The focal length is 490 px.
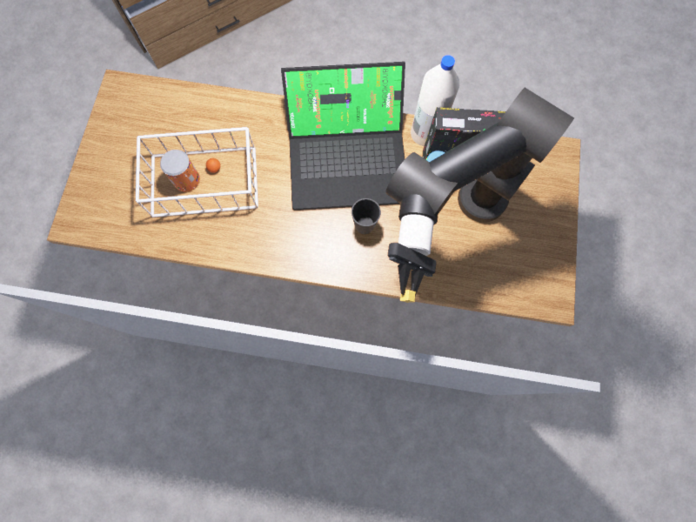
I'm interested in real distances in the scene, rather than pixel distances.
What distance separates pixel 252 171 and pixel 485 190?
2.004ft

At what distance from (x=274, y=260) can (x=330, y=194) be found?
0.236m

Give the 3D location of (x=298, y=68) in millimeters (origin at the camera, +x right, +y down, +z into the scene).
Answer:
(-126, -494, 1256)

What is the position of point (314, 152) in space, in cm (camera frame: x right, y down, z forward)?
(-9.4, -30.3, 137.2)

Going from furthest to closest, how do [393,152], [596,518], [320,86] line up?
[596,518] → [393,152] → [320,86]

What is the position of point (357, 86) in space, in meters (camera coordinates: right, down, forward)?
(0.024, -0.461, 1.296)

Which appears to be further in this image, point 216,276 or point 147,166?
point 216,276

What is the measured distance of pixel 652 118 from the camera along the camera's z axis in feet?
7.330

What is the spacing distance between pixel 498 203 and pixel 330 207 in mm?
453

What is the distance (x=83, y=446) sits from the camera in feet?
6.009

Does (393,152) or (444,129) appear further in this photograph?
(393,152)

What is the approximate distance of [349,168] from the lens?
4.461 ft

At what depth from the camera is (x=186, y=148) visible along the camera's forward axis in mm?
1386

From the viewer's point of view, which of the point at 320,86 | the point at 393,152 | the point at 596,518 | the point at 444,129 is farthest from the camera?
the point at 596,518

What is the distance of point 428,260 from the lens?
3.192ft

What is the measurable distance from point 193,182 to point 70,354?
1072 mm

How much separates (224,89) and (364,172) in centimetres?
49.0

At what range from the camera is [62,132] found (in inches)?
86.15

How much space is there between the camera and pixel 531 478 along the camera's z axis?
181.5 centimetres

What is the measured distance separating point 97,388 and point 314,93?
4.627 feet

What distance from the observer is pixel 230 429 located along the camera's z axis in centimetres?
185.3

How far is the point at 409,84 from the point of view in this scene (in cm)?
227.2

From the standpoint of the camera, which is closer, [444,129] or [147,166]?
[444,129]
